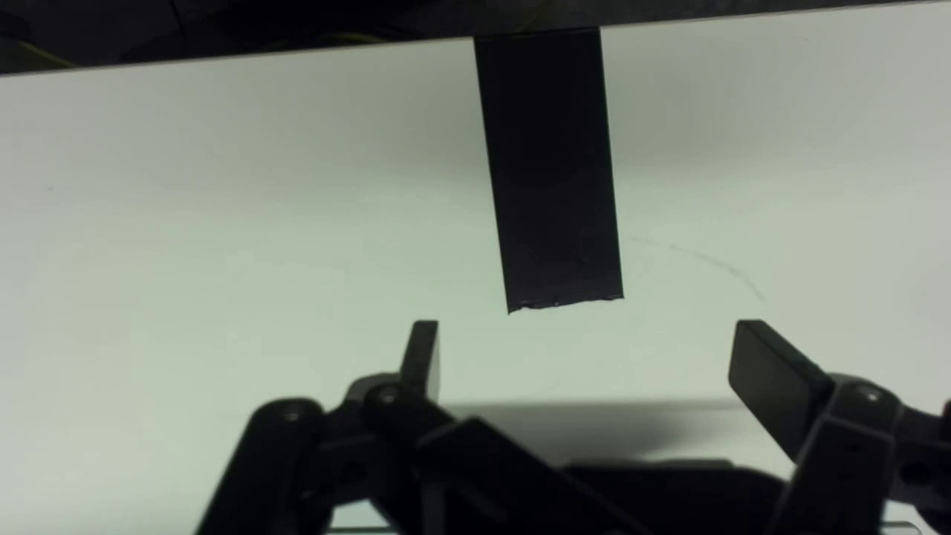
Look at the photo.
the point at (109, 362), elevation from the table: 0 inches.
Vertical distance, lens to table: 9 inches.
